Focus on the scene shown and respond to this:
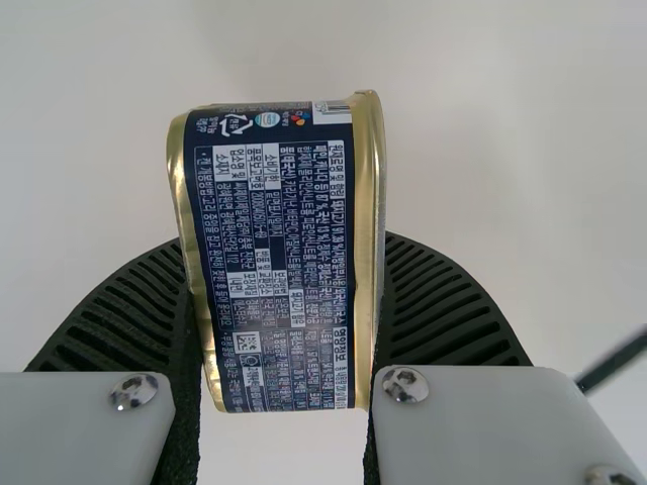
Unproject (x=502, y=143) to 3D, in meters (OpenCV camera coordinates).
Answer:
(0.111, -0.061, 0.245)

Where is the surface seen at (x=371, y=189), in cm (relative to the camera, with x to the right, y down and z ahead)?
(1.0, -1.2, 8.7)

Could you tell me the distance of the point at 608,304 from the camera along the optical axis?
0.957ft

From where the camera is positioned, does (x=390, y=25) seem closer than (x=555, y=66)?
Yes

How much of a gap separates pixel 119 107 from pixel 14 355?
15.2 cm

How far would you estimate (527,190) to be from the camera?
0.839 ft

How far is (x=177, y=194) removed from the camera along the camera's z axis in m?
0.086

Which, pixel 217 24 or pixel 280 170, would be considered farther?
pixel 217 24

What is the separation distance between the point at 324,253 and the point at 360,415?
0.722 feet

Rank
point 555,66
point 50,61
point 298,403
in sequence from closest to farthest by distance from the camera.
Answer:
1. point 298,403
2. point 50,61
3. point 555,66

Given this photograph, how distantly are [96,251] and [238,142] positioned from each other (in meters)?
0.173

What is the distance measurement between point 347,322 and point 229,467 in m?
0.226

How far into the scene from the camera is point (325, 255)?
0.299 feet

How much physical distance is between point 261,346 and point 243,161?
0.045 metres

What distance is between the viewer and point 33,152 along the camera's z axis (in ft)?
0.653

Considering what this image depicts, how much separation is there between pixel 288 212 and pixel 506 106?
0.208m

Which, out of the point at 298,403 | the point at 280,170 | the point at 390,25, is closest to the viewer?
the point at 280,170

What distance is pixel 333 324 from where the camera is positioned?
0.097 metres

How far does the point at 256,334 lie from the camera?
9.7cm

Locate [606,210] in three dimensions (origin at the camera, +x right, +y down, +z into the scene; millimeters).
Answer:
(194, -22, 271)

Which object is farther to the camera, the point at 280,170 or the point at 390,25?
the point at 390,25

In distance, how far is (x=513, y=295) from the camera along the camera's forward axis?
274mm

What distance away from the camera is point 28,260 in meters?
0.211
